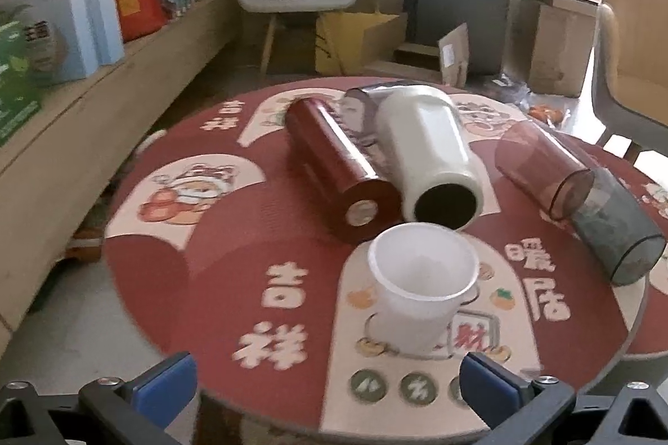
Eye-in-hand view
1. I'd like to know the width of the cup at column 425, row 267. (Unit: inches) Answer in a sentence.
The cup at column 425, row 267 is roughly 2.2 in across.
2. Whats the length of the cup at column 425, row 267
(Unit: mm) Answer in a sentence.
In the real world, the longest dimension of the cup at column 425, row 267 is about 86 mm.
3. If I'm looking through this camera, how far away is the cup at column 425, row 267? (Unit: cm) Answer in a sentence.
The cup at column 425, row 267 is at a depth of 26.5 cm.
